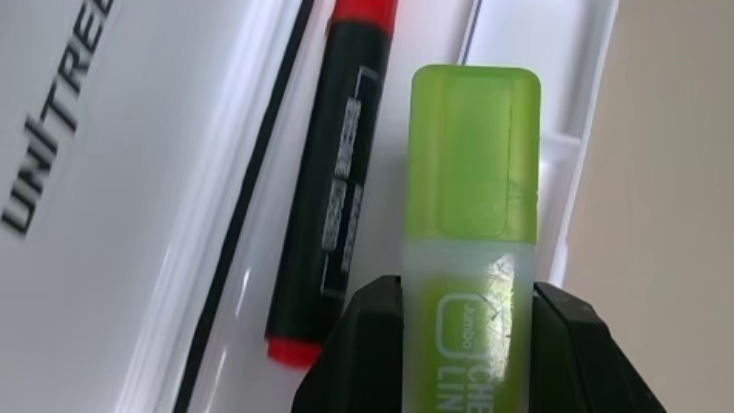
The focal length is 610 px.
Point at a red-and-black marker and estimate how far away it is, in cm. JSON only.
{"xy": [333, 154], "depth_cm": 15.8}
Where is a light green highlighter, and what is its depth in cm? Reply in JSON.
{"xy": [469, 293], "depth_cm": 10.8}
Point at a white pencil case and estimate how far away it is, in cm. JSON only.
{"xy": [65, 293], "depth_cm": 12.4}
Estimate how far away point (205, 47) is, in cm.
15.0
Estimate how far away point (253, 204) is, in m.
0.165
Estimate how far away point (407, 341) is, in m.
0.109
